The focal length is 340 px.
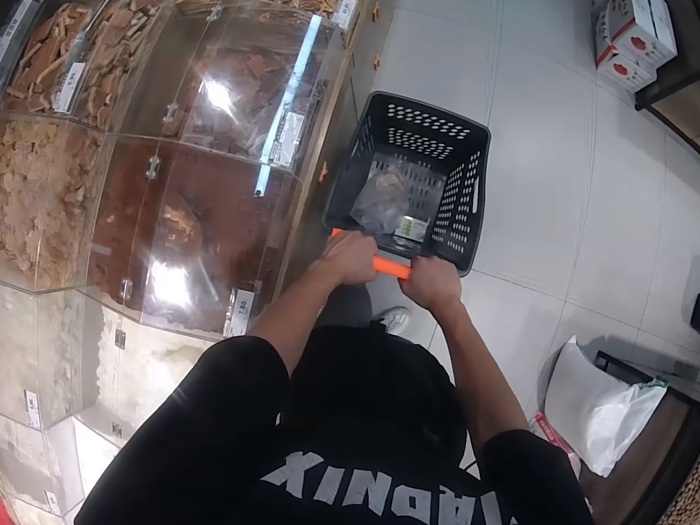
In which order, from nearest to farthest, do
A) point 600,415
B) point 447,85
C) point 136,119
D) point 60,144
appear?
point 60,144 < point 136,119 < point 600,415 < point 447,85

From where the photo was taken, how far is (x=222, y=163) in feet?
1.883

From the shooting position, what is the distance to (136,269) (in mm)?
543

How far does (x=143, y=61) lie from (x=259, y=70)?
286mm

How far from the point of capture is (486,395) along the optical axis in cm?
39.6

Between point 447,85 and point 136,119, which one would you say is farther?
point 447,85

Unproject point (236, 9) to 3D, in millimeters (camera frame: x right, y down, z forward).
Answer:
(-255, -593, 603)

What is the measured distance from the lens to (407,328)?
133.8 cm

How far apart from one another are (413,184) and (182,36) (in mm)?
976

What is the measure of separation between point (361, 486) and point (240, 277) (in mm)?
453

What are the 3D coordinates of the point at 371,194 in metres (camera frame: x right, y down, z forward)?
(0.077, -0.238, 1.181)

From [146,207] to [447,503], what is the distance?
63.2cm

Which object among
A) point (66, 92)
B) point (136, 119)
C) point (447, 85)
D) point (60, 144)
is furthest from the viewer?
point (447, 85)

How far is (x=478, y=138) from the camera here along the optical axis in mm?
929

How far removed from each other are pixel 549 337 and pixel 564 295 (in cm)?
21.1

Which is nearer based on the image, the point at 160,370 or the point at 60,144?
the point at 60,144

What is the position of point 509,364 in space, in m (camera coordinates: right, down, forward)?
(0.756, 0.472, 1.436)

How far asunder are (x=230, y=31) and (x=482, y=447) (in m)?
1.033

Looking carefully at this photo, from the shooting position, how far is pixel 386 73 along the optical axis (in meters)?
1.474

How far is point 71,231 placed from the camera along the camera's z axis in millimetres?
526

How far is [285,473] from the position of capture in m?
0.220

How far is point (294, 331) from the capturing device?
0.414m

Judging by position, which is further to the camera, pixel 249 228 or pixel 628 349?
pixel 628 349
